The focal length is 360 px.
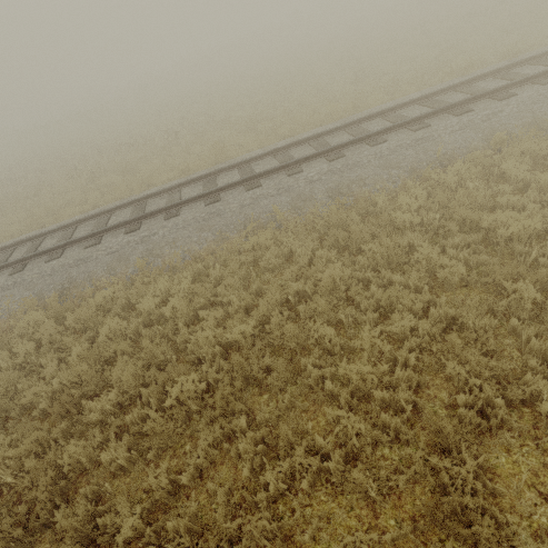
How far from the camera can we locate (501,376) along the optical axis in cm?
484

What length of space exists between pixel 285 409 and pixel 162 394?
210 centimetres

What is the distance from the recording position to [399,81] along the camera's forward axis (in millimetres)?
15785

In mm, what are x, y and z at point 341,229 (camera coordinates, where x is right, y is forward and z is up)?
(1499, 8114, 1012)

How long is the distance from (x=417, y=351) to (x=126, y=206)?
32.4 ft

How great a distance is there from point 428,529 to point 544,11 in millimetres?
23088

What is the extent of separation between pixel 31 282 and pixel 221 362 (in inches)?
275

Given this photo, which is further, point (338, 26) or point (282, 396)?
point (338, 26)

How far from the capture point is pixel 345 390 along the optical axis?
482 cm

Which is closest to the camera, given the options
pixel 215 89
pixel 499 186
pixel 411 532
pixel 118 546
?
pixel 411 532

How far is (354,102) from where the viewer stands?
14.2 meters

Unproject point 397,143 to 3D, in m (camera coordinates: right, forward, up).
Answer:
(3.29, 9.78, 3.52)

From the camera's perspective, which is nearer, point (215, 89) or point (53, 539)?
point (53, 539)

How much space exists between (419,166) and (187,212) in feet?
20.2

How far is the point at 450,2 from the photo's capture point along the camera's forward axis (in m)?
27.5

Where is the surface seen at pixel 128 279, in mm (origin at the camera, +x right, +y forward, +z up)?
(-3662, 8677, -130)

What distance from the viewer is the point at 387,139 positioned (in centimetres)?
996

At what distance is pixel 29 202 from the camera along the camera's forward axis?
17.1 metres

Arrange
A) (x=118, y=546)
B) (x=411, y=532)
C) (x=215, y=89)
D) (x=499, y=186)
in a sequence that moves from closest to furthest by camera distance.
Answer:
(x=411, y=532), (x=118, y=546), (x=499, y=186), (x=215, y=89)

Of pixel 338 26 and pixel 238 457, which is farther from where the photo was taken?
pixel 338 26

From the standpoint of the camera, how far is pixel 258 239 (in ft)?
25.8

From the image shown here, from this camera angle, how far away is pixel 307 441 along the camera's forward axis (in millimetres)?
4616

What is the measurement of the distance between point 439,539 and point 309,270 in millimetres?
4292
